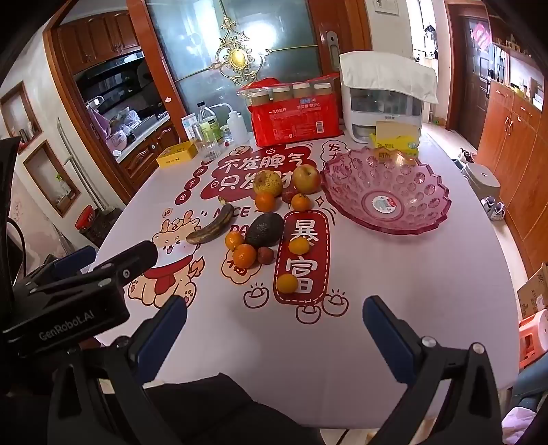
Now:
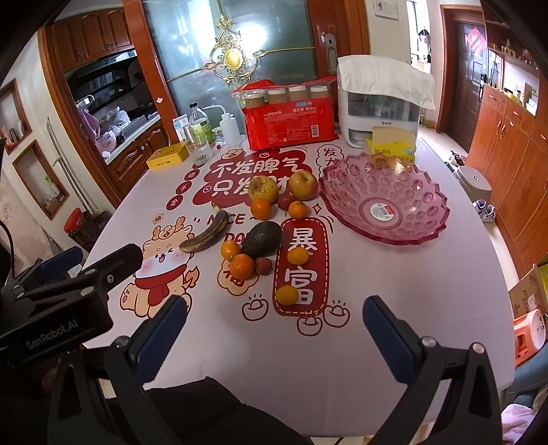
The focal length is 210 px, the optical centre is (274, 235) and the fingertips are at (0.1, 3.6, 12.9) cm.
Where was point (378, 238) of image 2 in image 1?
[378, 228]
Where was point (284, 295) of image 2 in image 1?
[285, 283]
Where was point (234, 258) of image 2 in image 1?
[237, 248]
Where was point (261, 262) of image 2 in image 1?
[263, 252]
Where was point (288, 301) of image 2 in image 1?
[288, 289]
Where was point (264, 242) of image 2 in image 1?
[267, 233]
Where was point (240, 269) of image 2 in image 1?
[242, 258]
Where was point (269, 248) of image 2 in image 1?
[271, 239]
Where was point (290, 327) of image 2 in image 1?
[289, 315]
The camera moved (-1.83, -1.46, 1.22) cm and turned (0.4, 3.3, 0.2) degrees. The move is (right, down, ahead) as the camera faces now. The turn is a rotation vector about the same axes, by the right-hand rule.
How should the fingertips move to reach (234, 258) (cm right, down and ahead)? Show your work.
In image 1: (237, 248)
Lens distortion: too large to triangulate
Estimated depth ≈ 35.6 cm
Right of the camera ≈ -6.9 cm
Down from the camera ≈ 4.0 cm
Offset = (right, down, depth) - fingertips = (-6.9, 4.0, 35.6) - (0.1, 3.6, 12.9) = (-7.0, 0.4, 22.7) cm
Would closing now pinch that exact spot? no
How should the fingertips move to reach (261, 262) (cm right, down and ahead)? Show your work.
In image 1: (263, 252)
Lens distortion: small
Without the rotation = (263, 252) rotated by (-0.4, -3.3, -0.2) degrees = (251, 254)
Disparity in x = 251 - 261 = -10 px
Pixels from centre = 251 - 274 = -23 px
Depth = (focal length · move right - pixels from centre · move ahead) / disparity = (210 · (-1.83) - (-23) · 1.22) / (-10) = (-384.3 - (-28.06)) / (-10) = -356.24 / (-10) = 35.6 cm
Right of the camera = (x - centre x) · depth / focal length = (261 - 274) · 35.6 / 210 = -2.2 cm
Down from the camera = (y - centre y) · depth / focal length = (262 - 235) · 35.6 / 210 = 4.6 cm
Offset = (right, down, depth) - fingertips = (-2.2, 4.6, 35.6) - (0.1, 3.6, 12.9) = (-2.3, 1.0, 22.7) cm
Would closing now pinch that exact spot? no
